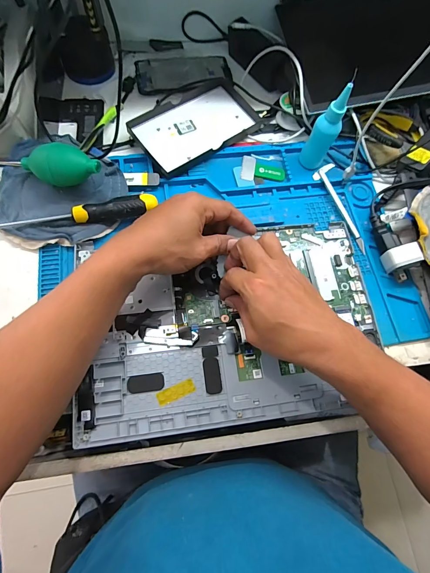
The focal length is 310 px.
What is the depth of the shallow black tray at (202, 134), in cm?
46.2
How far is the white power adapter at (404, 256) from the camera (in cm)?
40.0
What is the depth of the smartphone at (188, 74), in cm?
50.7
